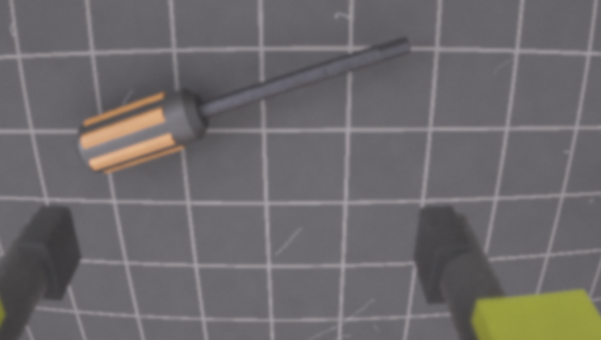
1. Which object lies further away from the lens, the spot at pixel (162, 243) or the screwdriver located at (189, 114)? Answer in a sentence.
Of the spot at pixel (162, 243) and the screwdriver located at (189, 114), the one with the larger depth is the spot at pixel (162, 243).
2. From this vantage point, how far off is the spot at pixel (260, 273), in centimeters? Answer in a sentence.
The distance between the camera and the spot at pixel (260, 273) comes out to 22.4 cm.
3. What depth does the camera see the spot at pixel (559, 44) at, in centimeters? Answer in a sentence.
By my estimate, the spot at pixel (559, 44) is 18.1 cm from the camera.
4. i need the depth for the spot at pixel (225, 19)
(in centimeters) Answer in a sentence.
The z-distance from the camera to the spot at pixel (225, 19) is 17.7 cm.
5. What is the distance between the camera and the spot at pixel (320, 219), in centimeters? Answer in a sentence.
Measured from the camera, the spot at pixel (320, 219) is 21.3 cm away.
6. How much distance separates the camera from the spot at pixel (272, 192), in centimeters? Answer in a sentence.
By my estimate, the spot at pixel (272, 192) is 20.7 cm from the camera.
